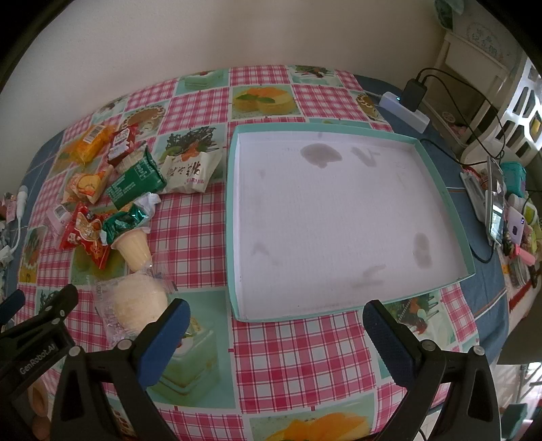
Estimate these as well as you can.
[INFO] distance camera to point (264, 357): 159 mm
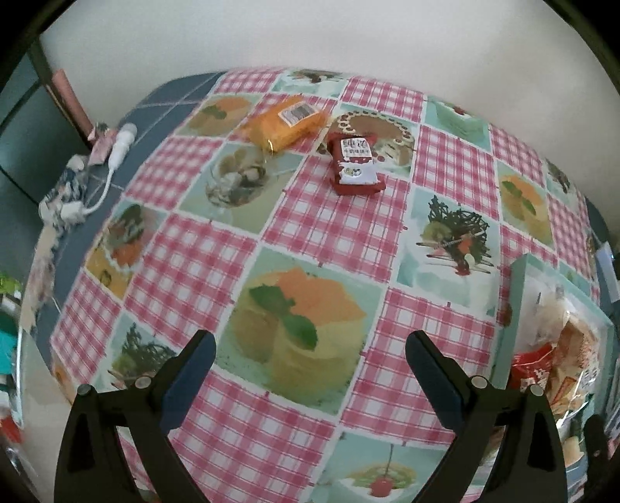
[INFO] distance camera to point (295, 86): 298 mm
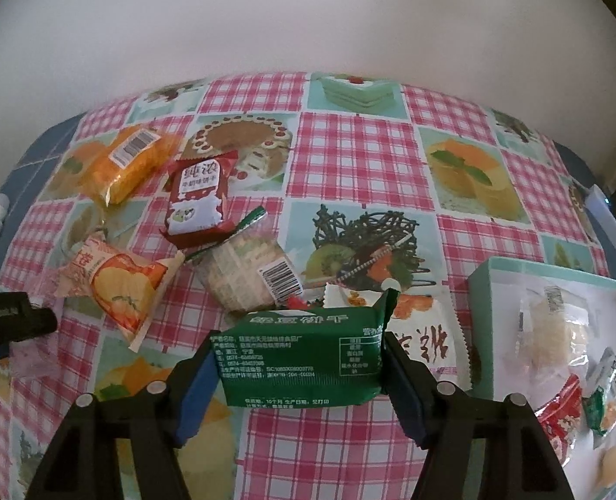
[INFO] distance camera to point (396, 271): 171 mm
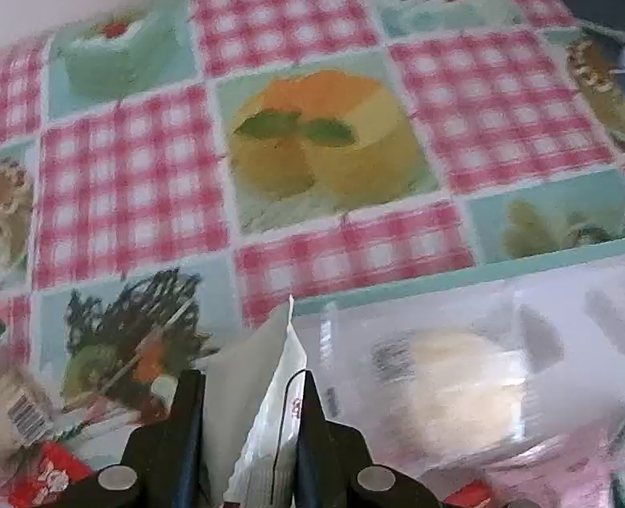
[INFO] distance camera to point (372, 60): 303 mm
